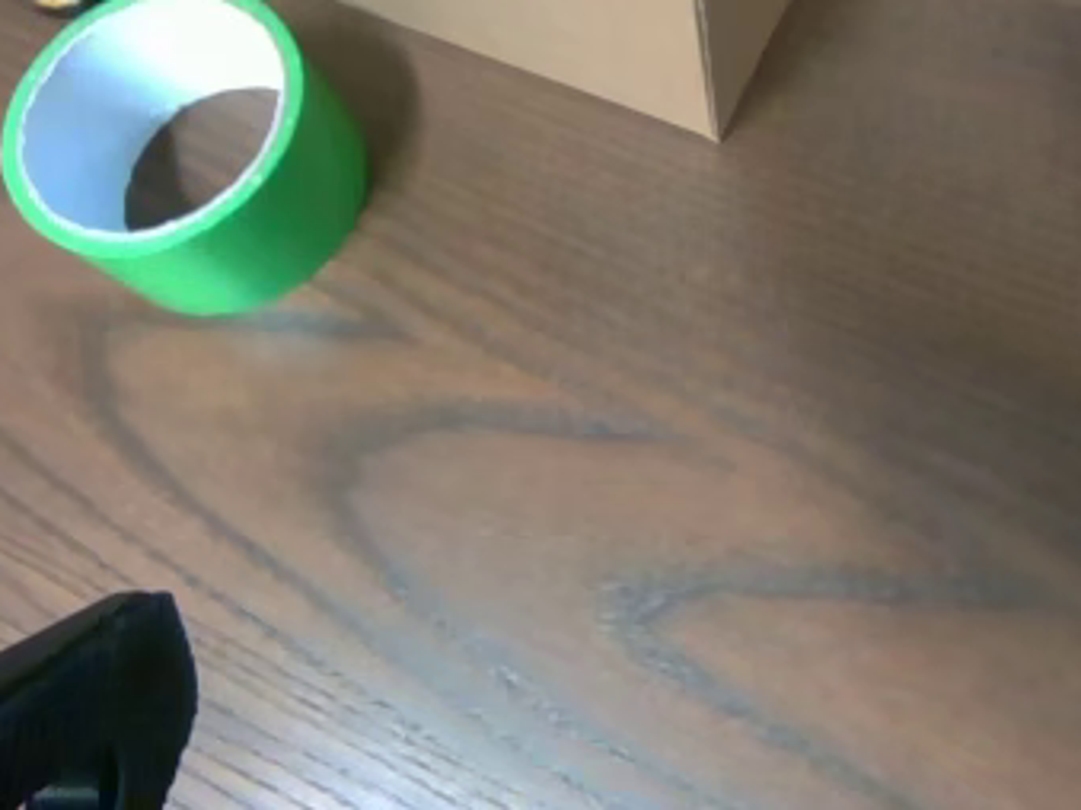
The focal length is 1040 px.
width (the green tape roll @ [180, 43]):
10cm
